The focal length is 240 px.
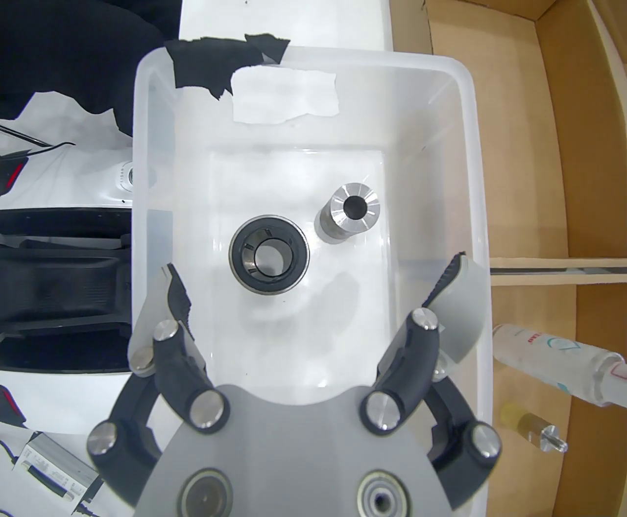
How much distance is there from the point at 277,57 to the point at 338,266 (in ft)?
0.532

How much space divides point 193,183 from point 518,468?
0.448m

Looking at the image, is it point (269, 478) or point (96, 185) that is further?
point (96, 185)

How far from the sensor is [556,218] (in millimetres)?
235

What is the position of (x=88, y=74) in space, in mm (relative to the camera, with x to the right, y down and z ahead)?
(-312, -254, 311)

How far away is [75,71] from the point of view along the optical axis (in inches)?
11.98

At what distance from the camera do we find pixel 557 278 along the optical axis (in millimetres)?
162

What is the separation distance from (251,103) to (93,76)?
13.53 inches

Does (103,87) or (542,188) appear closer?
(542,188)

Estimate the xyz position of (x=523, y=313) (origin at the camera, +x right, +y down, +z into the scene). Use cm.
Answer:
(22.7, 6.7, 22.7)

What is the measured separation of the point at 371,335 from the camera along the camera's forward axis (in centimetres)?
22.0

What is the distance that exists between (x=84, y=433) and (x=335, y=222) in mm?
615

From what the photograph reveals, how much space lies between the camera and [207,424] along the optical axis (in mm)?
53

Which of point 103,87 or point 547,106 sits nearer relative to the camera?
point 547,106

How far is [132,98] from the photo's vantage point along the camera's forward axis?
344 millimetres

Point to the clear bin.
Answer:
(367, 54)

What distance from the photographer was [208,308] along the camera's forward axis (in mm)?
210

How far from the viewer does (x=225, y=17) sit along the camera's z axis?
227 millimetres
